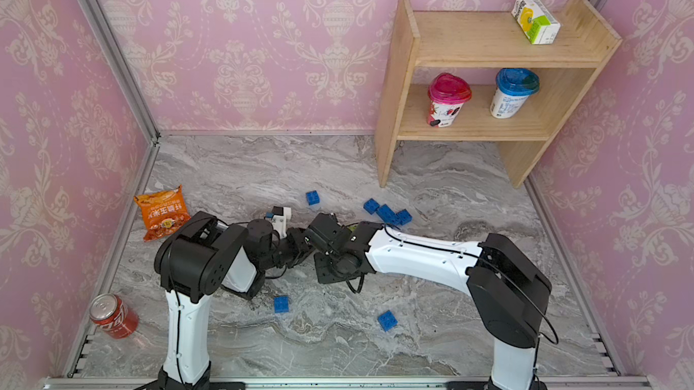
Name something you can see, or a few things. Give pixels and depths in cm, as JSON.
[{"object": "blue 2x2 lego", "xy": [282, 305], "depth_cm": 86.2}, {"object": "blue 2x2 lego", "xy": [387, 321], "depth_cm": 83.8}, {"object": "blue lego brick assembly", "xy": [403, 217], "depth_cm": 100.8}]
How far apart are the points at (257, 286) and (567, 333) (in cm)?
69.7
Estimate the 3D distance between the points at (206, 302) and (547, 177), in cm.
102.1
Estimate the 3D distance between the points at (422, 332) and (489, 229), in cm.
34.5
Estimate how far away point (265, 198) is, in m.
1.068
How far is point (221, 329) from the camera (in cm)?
84.7
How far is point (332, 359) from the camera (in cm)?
80.9
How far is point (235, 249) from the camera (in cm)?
59.9
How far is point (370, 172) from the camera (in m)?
1.130
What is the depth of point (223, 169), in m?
1.135
